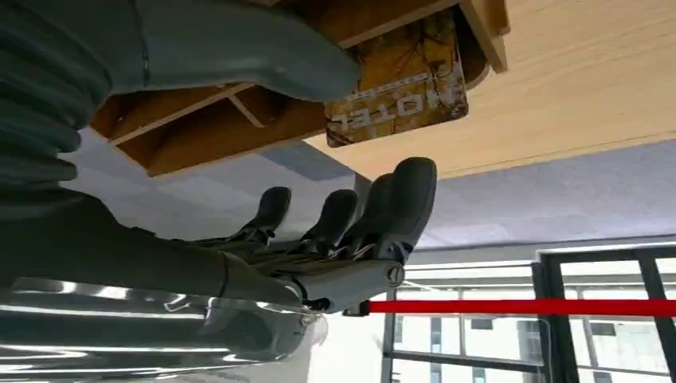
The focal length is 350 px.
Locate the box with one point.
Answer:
[207, 119]

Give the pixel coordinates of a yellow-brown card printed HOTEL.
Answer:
(398, 88)

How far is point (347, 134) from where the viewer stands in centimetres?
14.5
